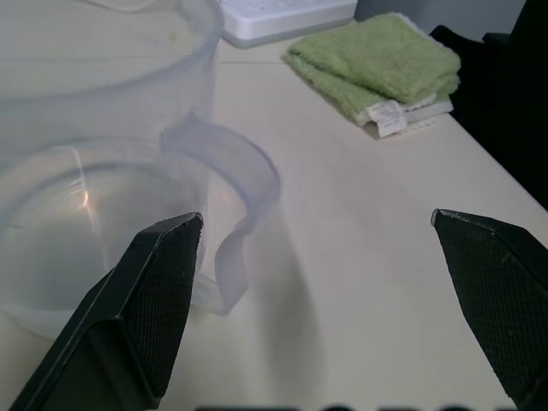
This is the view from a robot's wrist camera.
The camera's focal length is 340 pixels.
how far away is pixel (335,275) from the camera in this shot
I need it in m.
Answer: 0.170
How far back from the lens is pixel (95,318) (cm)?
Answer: 5.5
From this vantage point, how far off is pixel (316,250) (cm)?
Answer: 17.8
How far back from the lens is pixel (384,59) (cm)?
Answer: 30.4
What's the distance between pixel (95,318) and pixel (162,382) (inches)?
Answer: 0.9
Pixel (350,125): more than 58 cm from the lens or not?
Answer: nope
